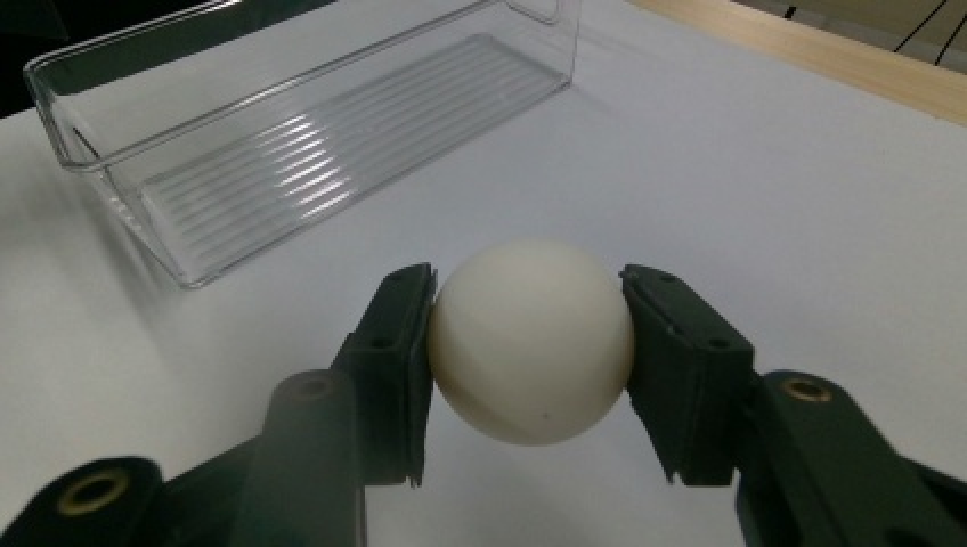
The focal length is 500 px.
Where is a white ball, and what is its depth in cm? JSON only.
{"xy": [527, 336], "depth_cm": 8.4}
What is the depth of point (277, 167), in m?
0.277
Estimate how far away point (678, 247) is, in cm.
22.3
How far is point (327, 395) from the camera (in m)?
0.068
